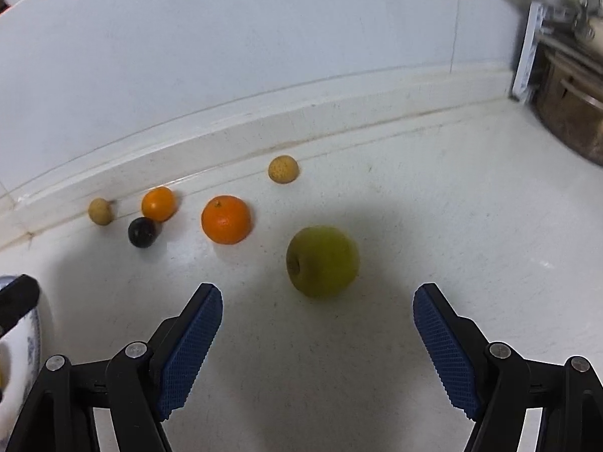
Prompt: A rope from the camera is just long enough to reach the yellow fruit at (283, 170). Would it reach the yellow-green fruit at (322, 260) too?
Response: yes

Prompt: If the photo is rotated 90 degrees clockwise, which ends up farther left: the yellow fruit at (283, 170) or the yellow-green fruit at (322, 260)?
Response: the yellow-green fruit

